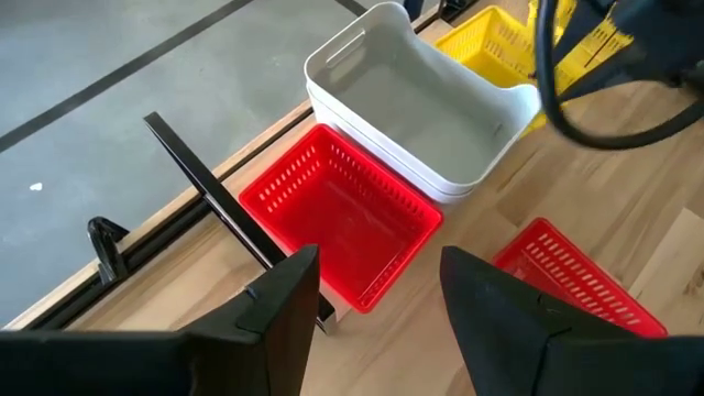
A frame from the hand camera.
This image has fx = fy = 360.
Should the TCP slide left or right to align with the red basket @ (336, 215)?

The red basket @ (336, 215)? left.

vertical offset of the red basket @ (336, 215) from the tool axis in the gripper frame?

Move the gripper 10.3 cm down.

